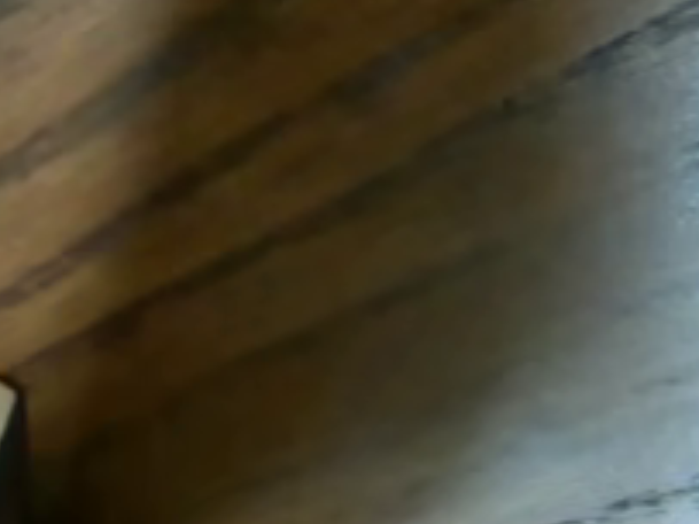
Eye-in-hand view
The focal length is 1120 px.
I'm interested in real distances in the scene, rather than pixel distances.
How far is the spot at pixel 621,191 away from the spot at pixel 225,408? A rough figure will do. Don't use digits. Three centimetres
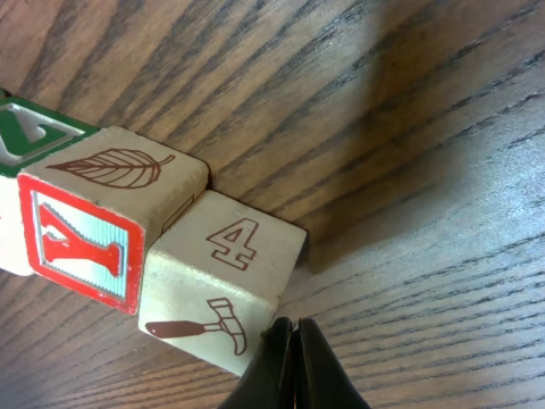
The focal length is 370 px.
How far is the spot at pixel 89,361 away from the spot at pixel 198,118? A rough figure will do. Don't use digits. Thirteen centimetres
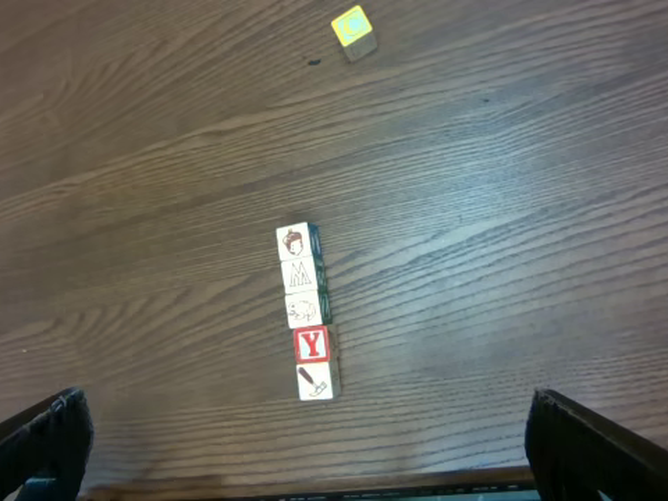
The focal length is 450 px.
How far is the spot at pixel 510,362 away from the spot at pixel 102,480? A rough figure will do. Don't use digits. Forty-three centimetres
